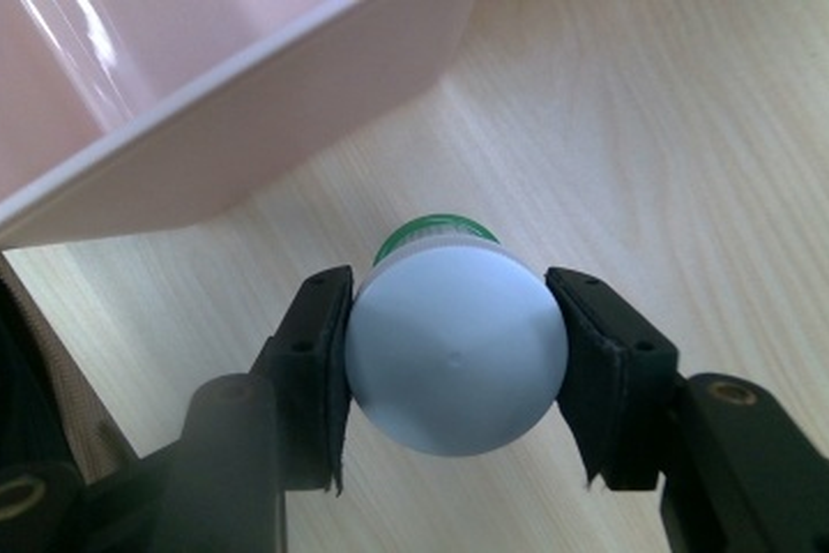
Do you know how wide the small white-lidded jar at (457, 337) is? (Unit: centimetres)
3.6 centimetres
